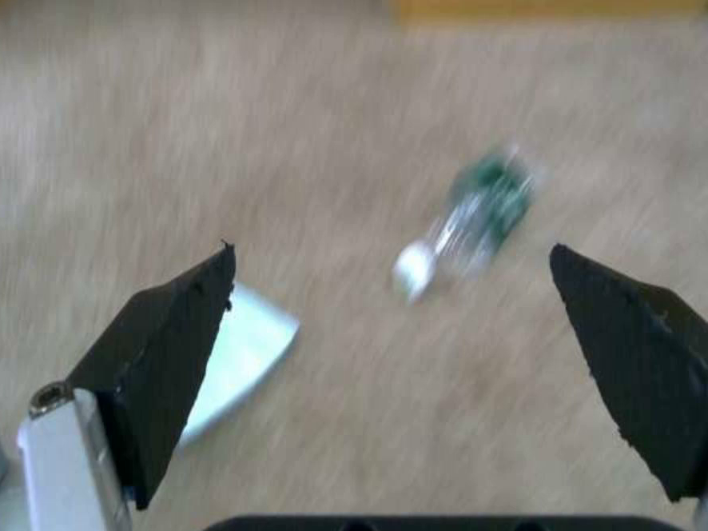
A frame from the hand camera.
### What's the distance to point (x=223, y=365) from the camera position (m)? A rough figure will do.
~0.29 m.

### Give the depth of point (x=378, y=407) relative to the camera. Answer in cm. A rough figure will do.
~29 cm.

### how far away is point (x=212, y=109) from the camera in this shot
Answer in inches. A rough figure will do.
~19 in.

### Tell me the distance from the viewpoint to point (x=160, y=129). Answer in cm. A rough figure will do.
~46 cm.

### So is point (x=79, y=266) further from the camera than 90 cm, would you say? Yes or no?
No.

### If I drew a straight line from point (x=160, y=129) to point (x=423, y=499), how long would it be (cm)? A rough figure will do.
~42 cm.

